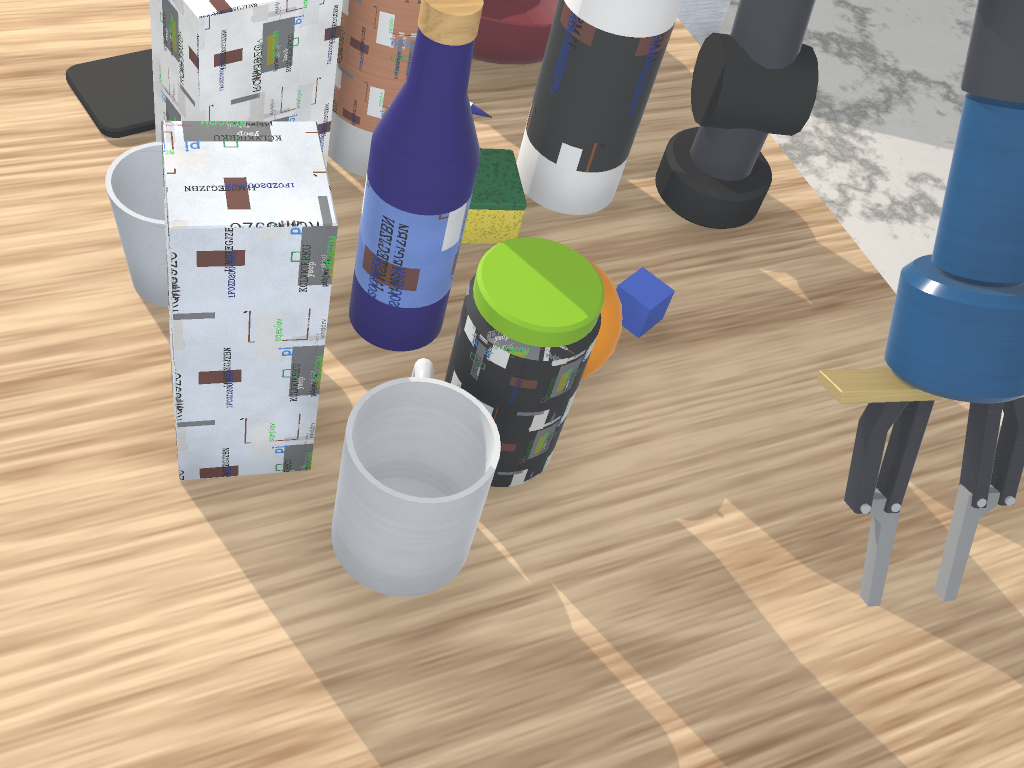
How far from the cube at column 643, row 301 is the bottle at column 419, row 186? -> 19.6 centimetres
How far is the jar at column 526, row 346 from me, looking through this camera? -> 57.7 centimetres
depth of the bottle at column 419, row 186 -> 61.8 centimetres
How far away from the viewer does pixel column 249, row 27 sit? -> 67.5 centimetres
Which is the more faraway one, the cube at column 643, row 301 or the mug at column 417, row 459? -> the cube
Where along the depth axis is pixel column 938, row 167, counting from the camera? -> 202.2 centimetres
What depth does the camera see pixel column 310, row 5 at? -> 69.0 centimetres
